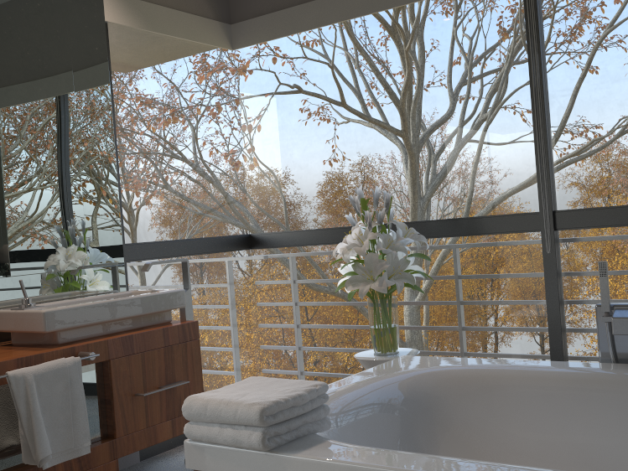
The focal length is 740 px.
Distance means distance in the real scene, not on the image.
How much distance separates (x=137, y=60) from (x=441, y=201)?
17.7 ft

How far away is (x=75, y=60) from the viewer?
350 cm

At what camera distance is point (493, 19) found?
18.4 ft

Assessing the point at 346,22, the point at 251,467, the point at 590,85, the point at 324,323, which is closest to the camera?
the point at 251,467

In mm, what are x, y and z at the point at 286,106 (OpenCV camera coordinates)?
(-256, -1196, 6909)

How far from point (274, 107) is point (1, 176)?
409 centimetres

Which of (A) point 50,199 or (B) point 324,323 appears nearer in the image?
(A) point 50,199

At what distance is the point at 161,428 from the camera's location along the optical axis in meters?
3.19

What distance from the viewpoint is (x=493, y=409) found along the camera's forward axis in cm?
276

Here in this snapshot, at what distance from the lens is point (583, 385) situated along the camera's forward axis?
261 cm

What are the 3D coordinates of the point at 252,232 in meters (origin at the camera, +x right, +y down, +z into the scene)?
(-1.43, -0.07, 17.38)

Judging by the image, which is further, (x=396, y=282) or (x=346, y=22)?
(x=346, y=22)

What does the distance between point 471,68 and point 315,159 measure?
11.8 m

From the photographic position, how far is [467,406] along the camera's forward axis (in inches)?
110

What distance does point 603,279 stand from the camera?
9.02 ft

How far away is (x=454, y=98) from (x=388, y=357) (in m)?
14.6

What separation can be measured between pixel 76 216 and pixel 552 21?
12608 millimetres

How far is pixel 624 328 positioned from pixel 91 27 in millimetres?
2728

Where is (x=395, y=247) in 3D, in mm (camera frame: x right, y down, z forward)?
(367, 55, 3344)

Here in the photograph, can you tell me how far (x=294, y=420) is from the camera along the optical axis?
6.76 feet

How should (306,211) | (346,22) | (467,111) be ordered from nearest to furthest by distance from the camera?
(467,111)
(306,211)
(346,22)

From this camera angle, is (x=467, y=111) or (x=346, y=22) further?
(x=346, y=22)

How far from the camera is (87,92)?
3.55m
